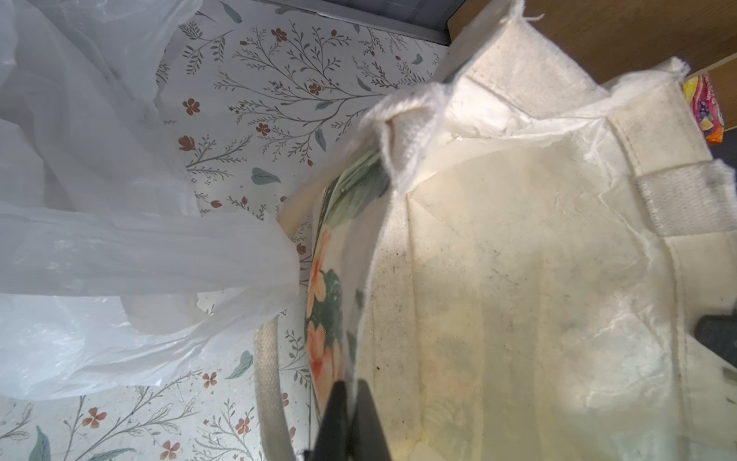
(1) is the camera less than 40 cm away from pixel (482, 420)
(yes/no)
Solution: Yes
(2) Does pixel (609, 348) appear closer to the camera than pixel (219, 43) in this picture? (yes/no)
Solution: Yes
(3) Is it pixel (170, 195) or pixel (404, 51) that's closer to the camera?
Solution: Pixel (170, 195)
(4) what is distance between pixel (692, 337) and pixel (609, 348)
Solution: 4.2 cm
